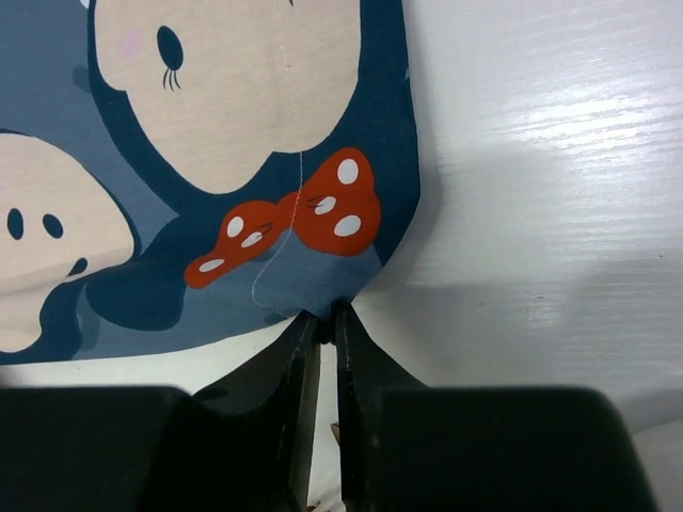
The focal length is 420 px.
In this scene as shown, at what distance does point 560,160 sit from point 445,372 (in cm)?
8.7

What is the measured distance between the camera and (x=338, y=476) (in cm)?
19.3

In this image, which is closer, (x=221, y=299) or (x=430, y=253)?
(x=430, y=253)

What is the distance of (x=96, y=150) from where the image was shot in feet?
0.687

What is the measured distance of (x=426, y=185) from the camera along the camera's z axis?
154 millimetres

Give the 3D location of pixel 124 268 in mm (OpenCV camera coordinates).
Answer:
(-110, 5, 211)

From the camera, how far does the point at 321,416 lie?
0.622 feet

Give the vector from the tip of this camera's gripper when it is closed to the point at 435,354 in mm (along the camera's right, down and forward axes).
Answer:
(41, 18, 15)

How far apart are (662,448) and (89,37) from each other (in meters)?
0.252

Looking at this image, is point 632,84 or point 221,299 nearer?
point 632,84

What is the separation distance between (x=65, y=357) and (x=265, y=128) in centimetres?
17.7

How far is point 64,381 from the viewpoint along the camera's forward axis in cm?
25.8

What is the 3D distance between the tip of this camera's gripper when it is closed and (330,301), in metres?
0.011

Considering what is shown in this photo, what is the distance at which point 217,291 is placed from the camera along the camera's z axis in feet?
0.601

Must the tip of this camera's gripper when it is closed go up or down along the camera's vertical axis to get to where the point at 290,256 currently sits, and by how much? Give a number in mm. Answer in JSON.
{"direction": "up", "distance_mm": 20}

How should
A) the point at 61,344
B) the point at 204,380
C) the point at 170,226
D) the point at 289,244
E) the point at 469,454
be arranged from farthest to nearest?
the point at 61,344, the point at 170,226, the point at 289,244, the point at 204,380, the point at 469,454

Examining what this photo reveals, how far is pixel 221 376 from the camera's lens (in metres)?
0.085

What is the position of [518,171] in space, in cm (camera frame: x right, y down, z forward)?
(5.9, -3.0, 14.3)

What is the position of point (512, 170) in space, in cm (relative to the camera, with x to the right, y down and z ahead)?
(5.8, -3.0, 14.4)

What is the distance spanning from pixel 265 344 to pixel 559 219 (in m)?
0.105

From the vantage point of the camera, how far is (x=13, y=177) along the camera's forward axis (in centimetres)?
23.9

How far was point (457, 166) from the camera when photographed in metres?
0.150

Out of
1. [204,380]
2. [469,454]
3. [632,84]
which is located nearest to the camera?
[469,454]

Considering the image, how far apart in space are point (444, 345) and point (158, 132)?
15.7 cm

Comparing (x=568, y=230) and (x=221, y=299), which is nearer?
(x=568, y=230)

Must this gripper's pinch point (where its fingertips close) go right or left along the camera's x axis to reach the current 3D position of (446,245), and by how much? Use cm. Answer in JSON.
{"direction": "right", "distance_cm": 4.3}

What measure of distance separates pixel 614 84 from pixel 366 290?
108 millimetres
